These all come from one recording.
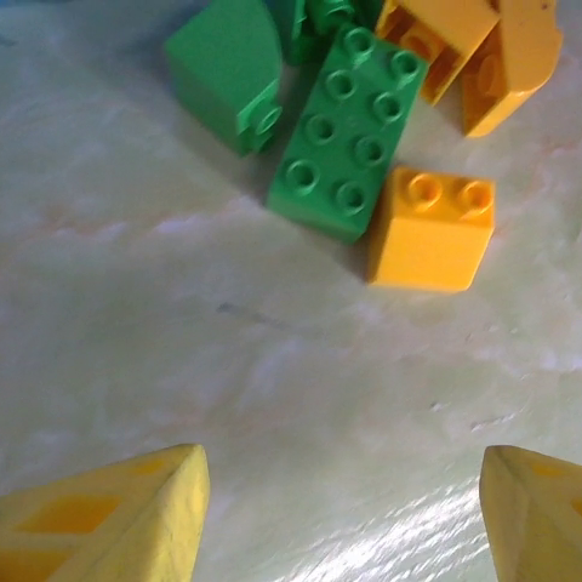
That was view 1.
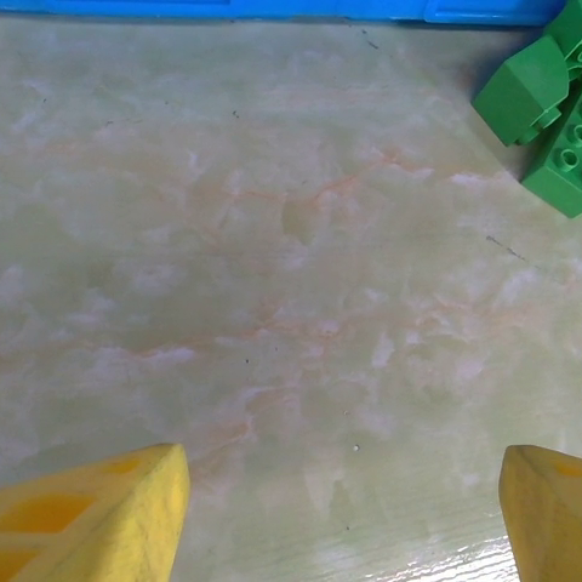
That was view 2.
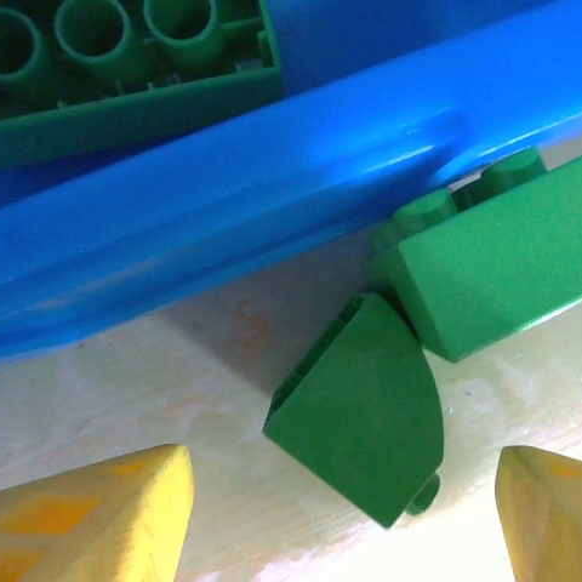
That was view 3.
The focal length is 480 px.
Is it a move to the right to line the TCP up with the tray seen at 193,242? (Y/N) N
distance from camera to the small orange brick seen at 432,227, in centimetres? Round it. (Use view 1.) Approximately 14 centimetres.
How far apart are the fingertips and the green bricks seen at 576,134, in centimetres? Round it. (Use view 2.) 19 centimetres.
